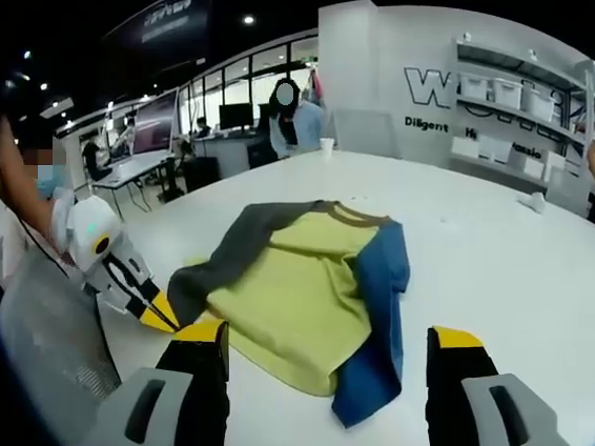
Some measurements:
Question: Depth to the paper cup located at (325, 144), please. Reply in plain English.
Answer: The depth of the paper cup located at (325, 144) is 1.01 metres.

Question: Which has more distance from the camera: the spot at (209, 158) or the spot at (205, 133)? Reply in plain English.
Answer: Measured from the camera, the farther of the spot at (205, 133) and the spot at (209, 158) is the spot at (205, 133).

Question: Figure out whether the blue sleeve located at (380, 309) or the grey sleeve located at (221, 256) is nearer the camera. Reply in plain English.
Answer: Between the blue sleeve located at (380, 309) and the grey sleeve located at (221, 256), the nearer to the camera turns out to be the blue sleeve.

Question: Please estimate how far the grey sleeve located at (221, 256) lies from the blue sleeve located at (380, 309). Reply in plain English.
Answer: The real-world distance between the grey sleeve located at (221, 256) and the blue sleeve located at (380, 309) is approximately 0.24 metres.

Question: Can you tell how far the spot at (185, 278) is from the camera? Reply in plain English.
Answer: The spot at (185, 278) has a depth from the camera of 0.27 metres.

